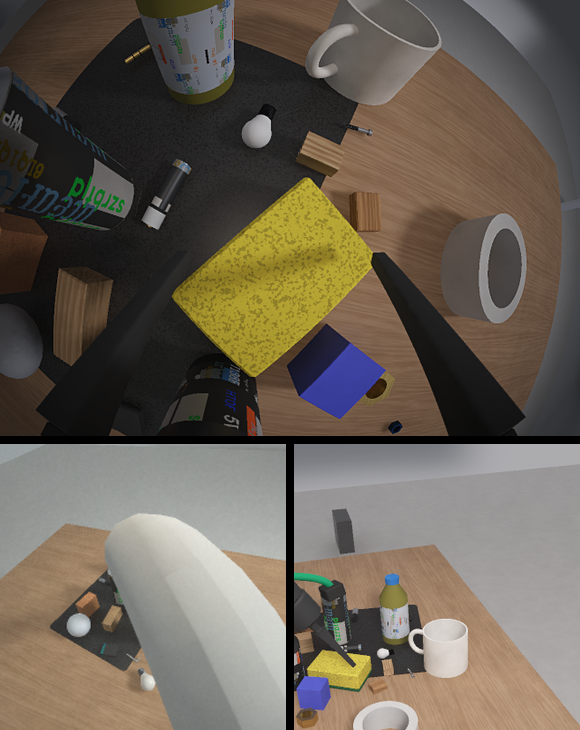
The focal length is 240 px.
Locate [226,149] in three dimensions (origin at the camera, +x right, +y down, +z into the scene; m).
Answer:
(-0.049, -0.052, 0.174)

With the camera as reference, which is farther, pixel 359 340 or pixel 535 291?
pixel 535 291

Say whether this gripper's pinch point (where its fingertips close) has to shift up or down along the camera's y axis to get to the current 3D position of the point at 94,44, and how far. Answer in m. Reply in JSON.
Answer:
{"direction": "up", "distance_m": 0.230}

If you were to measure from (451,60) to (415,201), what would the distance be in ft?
0.90

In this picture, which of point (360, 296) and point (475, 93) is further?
point (475, 93)

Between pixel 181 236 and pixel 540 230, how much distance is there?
51.7 cm

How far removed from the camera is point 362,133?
7.87 inches

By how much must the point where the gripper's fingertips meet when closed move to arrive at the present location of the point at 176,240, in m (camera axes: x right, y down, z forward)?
(-0.076, -0.006, 0.035)

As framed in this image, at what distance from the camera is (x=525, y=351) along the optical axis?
214mm

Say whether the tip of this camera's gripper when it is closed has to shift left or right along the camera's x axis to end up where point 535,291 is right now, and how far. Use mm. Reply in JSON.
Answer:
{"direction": "right", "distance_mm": 403}

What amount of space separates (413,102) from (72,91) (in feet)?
1.23

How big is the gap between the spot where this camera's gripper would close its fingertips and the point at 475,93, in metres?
0.39

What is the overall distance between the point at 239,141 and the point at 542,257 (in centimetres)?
49.5

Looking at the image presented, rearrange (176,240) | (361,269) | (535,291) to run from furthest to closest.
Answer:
(535,291), (176,240), (361,269)

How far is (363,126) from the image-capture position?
202mm

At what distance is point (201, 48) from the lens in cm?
11.7

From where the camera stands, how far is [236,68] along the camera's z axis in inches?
7.32

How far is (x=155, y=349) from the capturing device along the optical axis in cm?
14.2

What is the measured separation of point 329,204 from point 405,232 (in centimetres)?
9.6

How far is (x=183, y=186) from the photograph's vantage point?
0.538ft

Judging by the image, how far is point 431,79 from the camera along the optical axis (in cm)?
23.6

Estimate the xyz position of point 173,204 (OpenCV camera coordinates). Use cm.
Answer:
(-8.5, -1.0, 16.1)

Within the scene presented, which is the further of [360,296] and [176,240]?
[360,296]

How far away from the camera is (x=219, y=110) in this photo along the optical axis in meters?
0.18

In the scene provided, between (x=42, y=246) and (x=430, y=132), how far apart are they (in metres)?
0.40

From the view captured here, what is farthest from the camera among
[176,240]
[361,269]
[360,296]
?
[360,296]

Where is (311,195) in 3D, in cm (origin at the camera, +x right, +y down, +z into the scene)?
(1.2, -1.3, 13.9)
